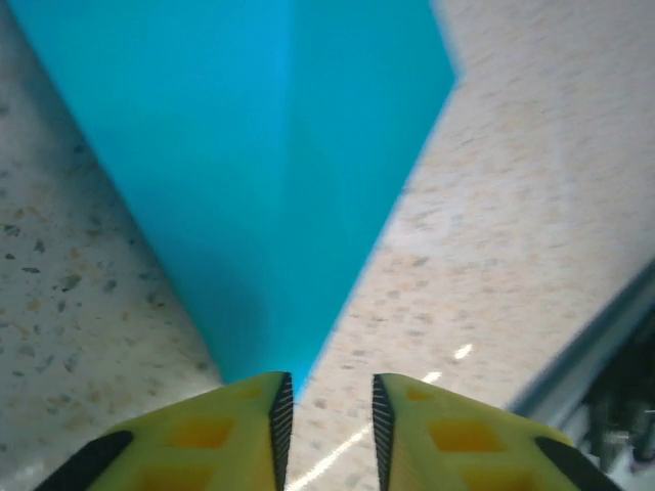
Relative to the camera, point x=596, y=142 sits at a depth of 0.236 m.
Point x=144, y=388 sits 0.101 m from the camera.
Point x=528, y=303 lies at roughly 0.209 m from the camera.
